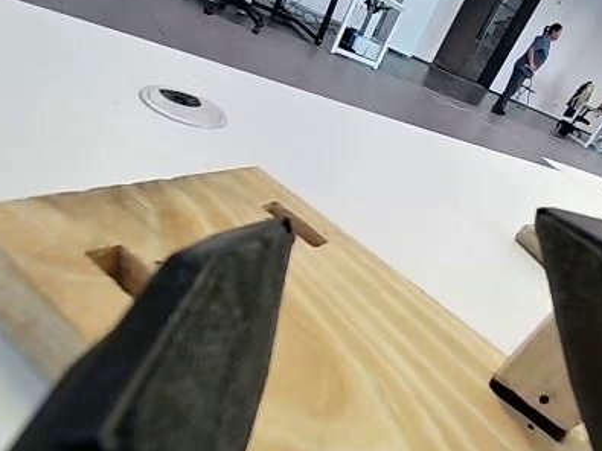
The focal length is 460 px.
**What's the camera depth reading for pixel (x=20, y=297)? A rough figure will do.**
I'd say 176 mm.

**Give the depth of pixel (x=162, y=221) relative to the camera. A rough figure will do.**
Looks like 220 mm.

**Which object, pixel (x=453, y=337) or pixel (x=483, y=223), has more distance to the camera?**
The farther one is pixel (x=483, y=223).

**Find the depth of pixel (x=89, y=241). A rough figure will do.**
Pixel (x=89, y=241) sits about 196 mm away.

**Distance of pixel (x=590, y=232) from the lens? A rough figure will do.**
It's about 69 mm away.

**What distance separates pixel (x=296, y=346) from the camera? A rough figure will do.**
Looks like 191 mm.

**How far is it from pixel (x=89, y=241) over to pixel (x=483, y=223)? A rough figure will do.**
My estimate is 402 mm.

